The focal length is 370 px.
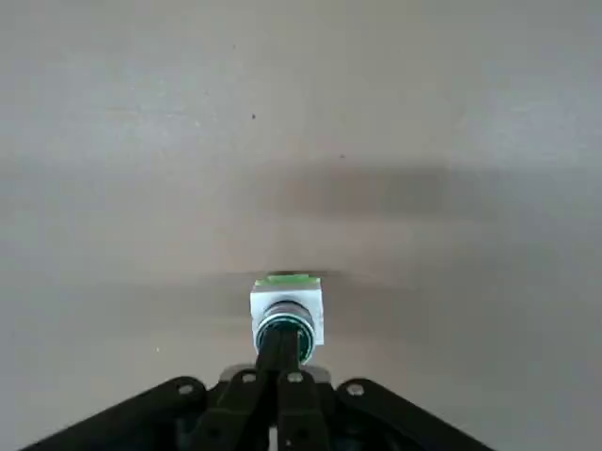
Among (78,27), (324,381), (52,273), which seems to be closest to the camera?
(324,381)

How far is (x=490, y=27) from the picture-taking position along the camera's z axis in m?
0.202

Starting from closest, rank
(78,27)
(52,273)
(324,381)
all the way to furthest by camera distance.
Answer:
(324,381) → (78,27) → (52,273)

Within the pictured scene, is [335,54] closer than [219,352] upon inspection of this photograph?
Yes

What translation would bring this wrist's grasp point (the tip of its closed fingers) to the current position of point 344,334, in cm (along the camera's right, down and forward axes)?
(3.6, 1.7, 8.3)

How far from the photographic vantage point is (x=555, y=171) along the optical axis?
0.219m

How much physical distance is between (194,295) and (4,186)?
0.131 meters

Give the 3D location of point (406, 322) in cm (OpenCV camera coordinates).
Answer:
(6.8, 6.0, 23.8)

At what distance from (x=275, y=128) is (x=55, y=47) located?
13.0 centimetres

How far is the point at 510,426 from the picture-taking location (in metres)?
0.254

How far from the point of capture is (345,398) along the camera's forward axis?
0.334ft

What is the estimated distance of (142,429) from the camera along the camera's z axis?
0.292 ft

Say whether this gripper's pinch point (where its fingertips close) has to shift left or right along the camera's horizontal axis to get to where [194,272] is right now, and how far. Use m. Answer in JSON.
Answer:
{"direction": "left", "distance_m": 0.060}

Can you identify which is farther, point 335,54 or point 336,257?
point 336,257

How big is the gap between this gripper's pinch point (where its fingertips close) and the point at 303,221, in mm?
89

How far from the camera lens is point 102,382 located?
24.5cm

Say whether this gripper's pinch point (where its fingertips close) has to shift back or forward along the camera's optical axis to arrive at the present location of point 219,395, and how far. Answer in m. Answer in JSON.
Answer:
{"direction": "back", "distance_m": 0.054}

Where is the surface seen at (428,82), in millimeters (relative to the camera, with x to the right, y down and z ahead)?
(72, -85, 208)

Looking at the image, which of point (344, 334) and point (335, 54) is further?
point (344, 334)

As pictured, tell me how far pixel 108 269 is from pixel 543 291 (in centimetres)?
27.9

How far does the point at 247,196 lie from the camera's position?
22.0 centimetres

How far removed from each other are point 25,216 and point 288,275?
0.165 metres

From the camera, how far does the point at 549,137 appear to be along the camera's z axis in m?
0.215

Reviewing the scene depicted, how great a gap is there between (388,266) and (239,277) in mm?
95

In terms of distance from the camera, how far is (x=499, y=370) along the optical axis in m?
0.246

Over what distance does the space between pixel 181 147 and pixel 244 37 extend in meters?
0.072

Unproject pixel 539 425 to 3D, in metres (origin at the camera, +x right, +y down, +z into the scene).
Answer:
(0.167, 0.137, 0.254)
